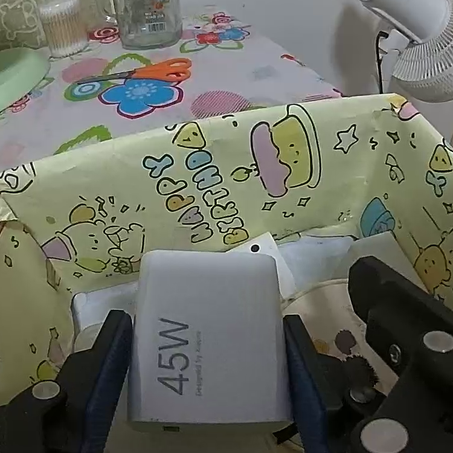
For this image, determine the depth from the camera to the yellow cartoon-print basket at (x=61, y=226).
The depth is 0.151 metres.
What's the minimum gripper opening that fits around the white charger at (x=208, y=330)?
Somewhere near 0.043 metres.
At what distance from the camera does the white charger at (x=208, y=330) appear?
0.102 metres, roughly.
